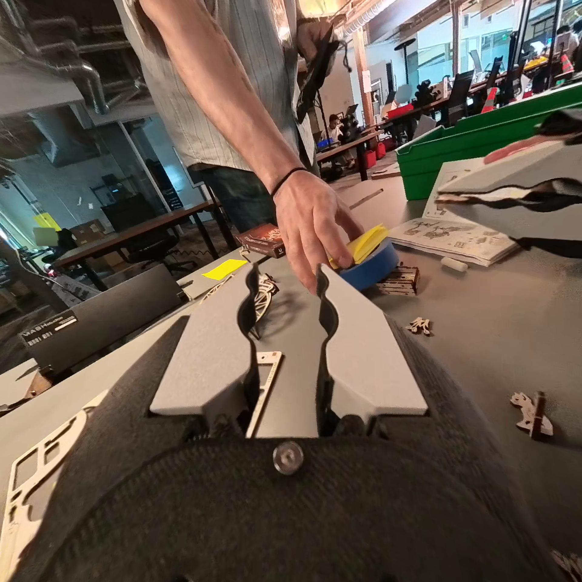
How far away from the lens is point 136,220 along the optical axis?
2735mm

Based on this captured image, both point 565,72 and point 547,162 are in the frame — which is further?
point 565,72

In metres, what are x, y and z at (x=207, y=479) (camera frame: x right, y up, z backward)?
(-0.016, -0.036, -0.047)

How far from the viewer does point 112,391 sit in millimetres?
68

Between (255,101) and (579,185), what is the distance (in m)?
0.34

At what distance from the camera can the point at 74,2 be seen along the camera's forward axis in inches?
119.45

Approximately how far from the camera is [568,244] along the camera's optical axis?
17.3cm

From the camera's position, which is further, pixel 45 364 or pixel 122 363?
pixel 45 364

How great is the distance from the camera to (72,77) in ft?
11.22

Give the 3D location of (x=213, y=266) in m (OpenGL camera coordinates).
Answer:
(-0.182, 0.056, -0.571)

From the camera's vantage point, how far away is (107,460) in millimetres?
53

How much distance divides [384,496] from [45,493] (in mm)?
289

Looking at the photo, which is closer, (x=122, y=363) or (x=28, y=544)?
(x=28, y=544)

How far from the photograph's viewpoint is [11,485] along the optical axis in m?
0.21

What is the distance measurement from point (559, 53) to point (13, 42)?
7370 millimetres

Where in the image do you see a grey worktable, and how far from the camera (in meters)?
(472, 315), 0.209 meters

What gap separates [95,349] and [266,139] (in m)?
0.45

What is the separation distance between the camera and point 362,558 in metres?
0.04
